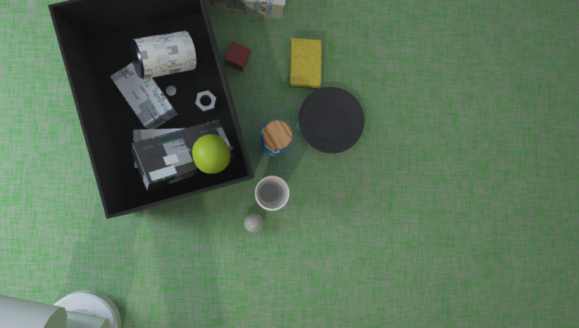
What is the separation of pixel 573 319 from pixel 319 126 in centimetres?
72.8

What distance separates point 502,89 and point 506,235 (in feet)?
1.092

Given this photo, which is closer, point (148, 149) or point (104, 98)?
point (148, 149)

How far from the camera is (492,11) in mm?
1049

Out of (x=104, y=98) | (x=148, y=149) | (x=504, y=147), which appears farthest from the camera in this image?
(x=504, y=147)

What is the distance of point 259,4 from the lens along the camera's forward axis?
0.923 metres

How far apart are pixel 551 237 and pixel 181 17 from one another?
0.962m

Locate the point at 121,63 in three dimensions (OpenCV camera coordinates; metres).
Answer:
(-0.351, -0.211, 0.945)

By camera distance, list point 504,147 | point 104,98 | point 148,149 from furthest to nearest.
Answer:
point 504,147
point 104,98
point 148,149

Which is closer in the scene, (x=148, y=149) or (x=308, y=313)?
(x=148, y=149)

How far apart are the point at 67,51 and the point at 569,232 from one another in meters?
1.122

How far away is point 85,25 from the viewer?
0.877 metres

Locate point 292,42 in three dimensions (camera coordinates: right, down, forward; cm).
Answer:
(0.7, -26.0, 96.3)

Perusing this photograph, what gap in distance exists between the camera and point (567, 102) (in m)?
1.057

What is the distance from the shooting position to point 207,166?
0.788 meters

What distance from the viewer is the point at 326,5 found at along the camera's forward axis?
1005 mm

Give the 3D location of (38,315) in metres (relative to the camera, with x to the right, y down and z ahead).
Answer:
(-0.290, 0.175, 0.522)

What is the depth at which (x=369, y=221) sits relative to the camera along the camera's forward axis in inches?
38.89

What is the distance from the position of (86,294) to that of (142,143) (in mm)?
327

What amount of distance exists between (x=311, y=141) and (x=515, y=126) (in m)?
0.480

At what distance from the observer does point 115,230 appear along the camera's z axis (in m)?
0.927

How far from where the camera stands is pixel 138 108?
873 millimetres
